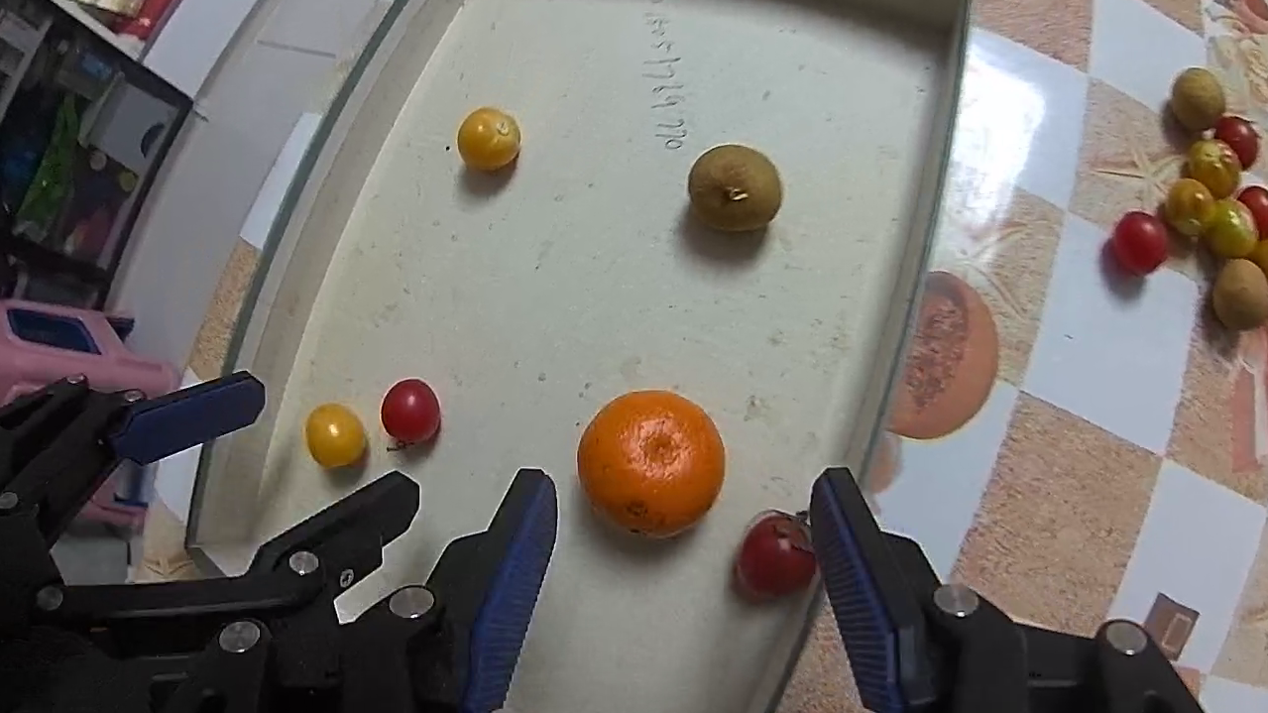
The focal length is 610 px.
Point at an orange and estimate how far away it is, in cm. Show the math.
Location: (648, 457)
Opposite edges: (596, 416), (709, 507)
Size in pixels = √((709 − 596)² + (507 − 416)²) = 145 px
Physical size ≈ 3.9 cm
Distance from the camera = focal length × physical size ÷ size in pixels = 610 × 3.9 ÷ 145 = 16.4 cm
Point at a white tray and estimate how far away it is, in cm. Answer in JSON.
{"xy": [637, 36], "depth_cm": 21.5}
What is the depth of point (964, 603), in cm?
7.5
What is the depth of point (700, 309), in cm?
19.0
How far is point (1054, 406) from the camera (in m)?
0.17
